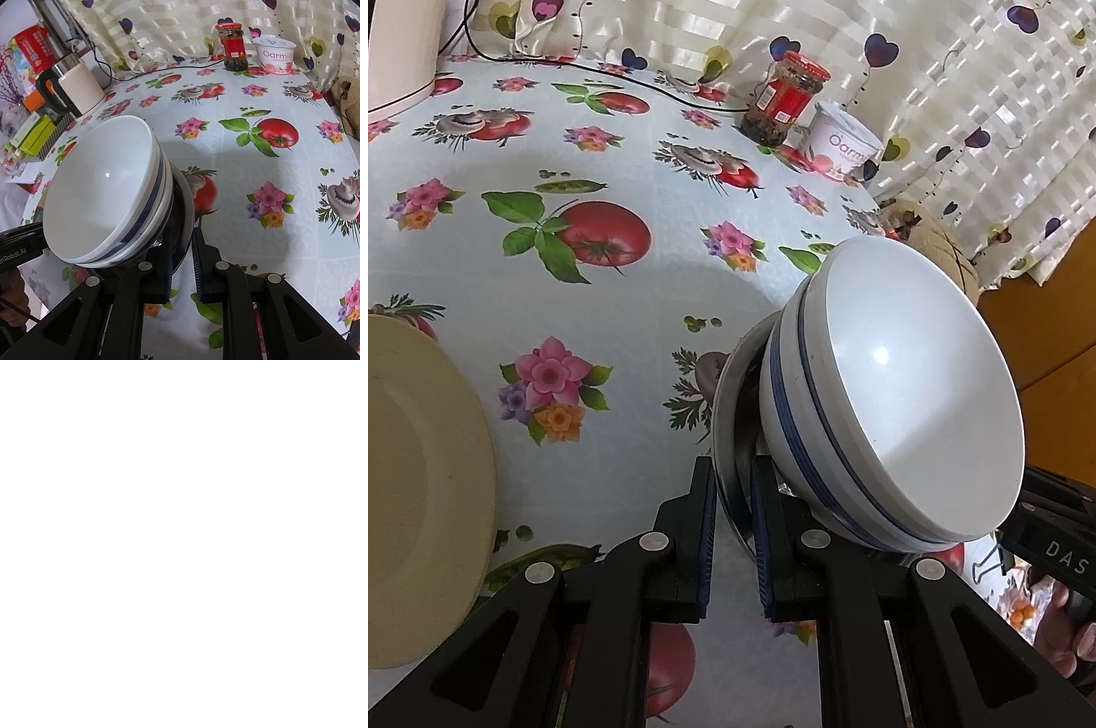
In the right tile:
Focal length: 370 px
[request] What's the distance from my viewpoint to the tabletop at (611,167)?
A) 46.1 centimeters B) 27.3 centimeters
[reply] B
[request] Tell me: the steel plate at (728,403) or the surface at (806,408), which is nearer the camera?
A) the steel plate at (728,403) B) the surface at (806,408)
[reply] B
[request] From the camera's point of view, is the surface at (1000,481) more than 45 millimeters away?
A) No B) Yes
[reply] B
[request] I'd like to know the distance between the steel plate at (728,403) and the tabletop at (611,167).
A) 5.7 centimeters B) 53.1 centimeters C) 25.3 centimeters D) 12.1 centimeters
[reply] C
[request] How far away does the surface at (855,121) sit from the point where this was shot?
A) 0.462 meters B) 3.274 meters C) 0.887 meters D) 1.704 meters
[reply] A
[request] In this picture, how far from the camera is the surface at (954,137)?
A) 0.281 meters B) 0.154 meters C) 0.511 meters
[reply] C
